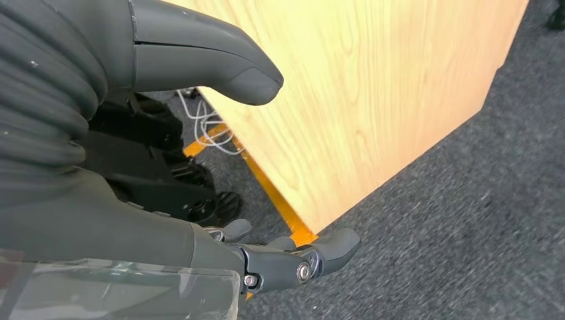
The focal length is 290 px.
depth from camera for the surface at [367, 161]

Its depth is about 61.4 centimetres.

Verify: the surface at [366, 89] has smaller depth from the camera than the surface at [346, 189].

yes

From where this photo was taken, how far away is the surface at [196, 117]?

The depth is 105.0 centimetres.

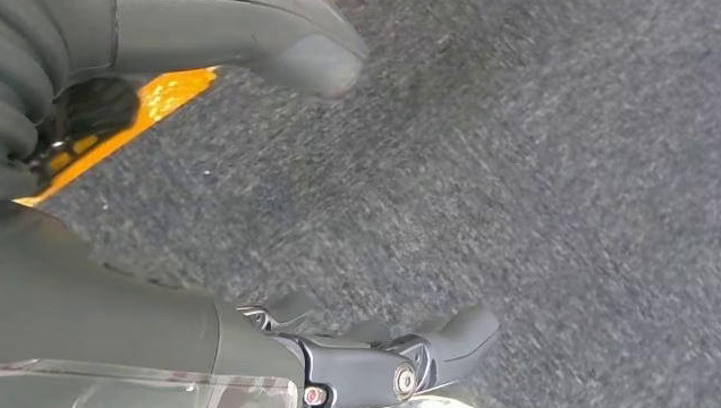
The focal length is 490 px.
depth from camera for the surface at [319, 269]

Its depth is about 76.9 centimetres.

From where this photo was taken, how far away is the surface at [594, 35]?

The depth is 88.5 centimetres.

